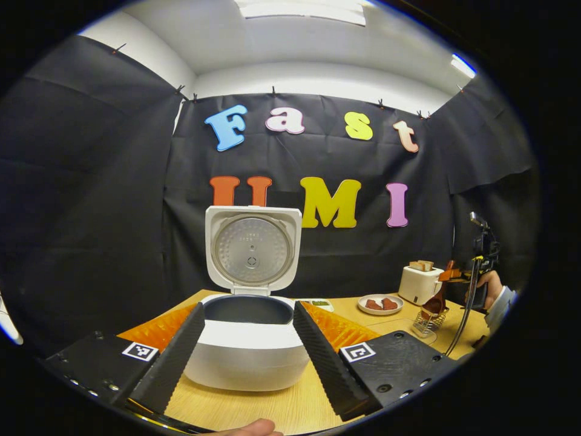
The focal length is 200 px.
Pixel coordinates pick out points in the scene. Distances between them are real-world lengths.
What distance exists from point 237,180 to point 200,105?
716mm

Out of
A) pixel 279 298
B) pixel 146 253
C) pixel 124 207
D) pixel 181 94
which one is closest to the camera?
pixel 279 298

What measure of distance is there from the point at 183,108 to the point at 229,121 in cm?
39.3

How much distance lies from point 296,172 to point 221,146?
46.7 cm

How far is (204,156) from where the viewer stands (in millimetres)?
984

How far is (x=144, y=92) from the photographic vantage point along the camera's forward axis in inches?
24.11

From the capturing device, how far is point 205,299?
392 mm

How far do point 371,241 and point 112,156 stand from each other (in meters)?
1.467

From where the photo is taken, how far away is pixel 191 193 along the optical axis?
95.1cm

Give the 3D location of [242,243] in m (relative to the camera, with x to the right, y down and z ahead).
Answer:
(-0.118, 0.073, 0.463)

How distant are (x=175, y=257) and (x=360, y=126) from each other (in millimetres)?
1468

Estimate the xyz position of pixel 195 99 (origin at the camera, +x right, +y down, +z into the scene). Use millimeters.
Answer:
(-616, -965, 995)

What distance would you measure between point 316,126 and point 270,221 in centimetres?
91.2

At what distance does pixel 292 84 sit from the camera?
1.271 metres

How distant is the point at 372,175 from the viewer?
1076 mm

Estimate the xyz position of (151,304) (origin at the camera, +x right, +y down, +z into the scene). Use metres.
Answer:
(-0.731, 0.548, 0.746)

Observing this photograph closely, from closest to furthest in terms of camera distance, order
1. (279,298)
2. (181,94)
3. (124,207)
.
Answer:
(279,298)
(124,207)
(181,94)

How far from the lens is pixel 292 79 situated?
1276 millimetres

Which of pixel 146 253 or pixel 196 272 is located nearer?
pixel 146 253

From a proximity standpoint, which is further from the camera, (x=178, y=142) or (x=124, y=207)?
(x=178, y=142)

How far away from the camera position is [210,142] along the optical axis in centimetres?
99.3

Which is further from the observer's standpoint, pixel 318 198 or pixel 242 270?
pixel 318 198

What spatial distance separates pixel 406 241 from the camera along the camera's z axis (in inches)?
43.01
